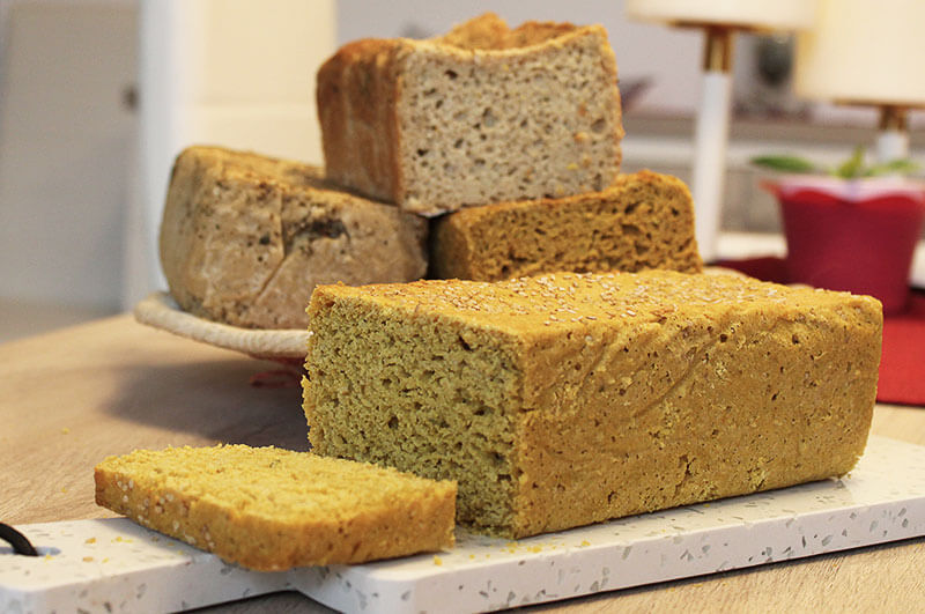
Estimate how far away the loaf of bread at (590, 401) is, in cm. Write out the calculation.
Opposite edges: (303, 408), (877, 390)
Physical size ≈ 21.3 cm
Apparent size = √((877 - 303)² + (408 - 390)²) = 574 px
Focal length ≈ 2570 px
Distance = focal length × physical size / apparent size = 2570 × 21.3 / 574 = 95.4 cm
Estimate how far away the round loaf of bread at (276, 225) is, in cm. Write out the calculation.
Opposite edges: (160, 219), (426, 272)
Physical size ≈ 11.4 cm
Apparent size = √((426 - 160)² + (272 - 219)²) = 271 px
Distance = focal length × physical size / apparent size = 2570 × 11.4 / 271 = 108.1 cm
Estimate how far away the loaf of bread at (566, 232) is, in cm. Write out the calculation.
Opposite edges: (429, 234), (694, 222)
Physical size ≈ 11.4 cm
Apparent size = √((694 - 429)² + (234 - 222)²) = 265 px
Distance = focal length × physical size / apparent size = 2570 × 11.4 / 265 = 110.6 cm
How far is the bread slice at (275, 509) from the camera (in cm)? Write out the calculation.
Opposite edges: (94, 495), (455, 524)
Physical size ≈ 12.7 cm
Apparent size = √((455 - 94)² + (524 - 495)²) = 362 px
Distance = focal length × physical size / apparent size = 2570 × 12.7 / 362 = 90.2 cm
